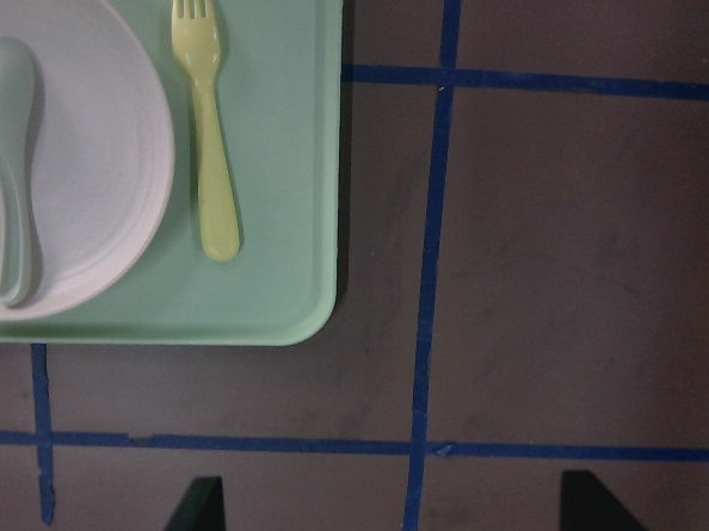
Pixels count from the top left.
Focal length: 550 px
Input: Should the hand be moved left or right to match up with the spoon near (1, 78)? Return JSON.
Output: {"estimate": "left"}
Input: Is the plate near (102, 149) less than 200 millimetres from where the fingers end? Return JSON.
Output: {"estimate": false}
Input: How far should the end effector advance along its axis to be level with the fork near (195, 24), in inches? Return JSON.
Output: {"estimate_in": 6.5}
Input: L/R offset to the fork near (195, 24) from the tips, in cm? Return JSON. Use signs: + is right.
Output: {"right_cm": -9.8}
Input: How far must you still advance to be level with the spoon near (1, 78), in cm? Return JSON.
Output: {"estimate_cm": 15.3}
